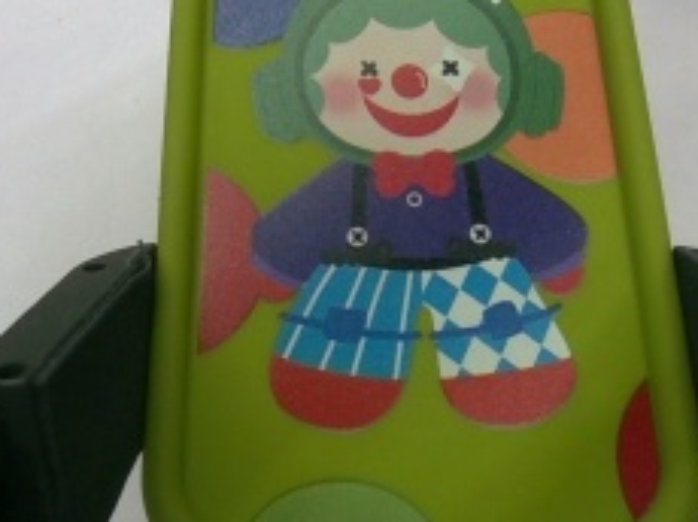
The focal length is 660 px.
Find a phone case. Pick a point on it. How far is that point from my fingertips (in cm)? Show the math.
Where the fingertips would meet: at (414, 280), depth ~ 11.4 cm
Phone case: at (423, 426), depth ~ 8.1 cm
Ahead = object depth - fingertip depth = 8.1 - 11.4 = -3.3 cm
Right of the fingertips ~ -0.2 cm
Down from the fingertips ~ 1.6 cm
Straight-line distance = sqrt(ahead**2 + right**2 + down**2) = sqrt((-3.3)**2 + (-0.2)**2 + 1.6**2) = 3.7 cm
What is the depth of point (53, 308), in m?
0.075
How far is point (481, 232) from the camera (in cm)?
8.8
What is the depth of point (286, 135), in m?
0.092
